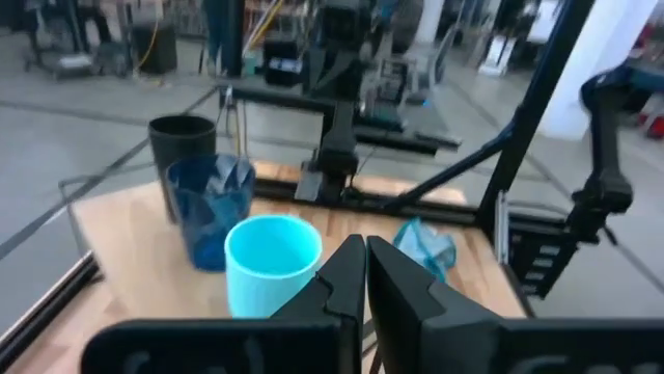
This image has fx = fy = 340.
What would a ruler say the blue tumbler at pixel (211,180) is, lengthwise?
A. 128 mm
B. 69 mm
A
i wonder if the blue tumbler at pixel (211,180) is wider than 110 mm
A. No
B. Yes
A
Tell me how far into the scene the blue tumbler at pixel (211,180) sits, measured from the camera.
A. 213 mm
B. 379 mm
B
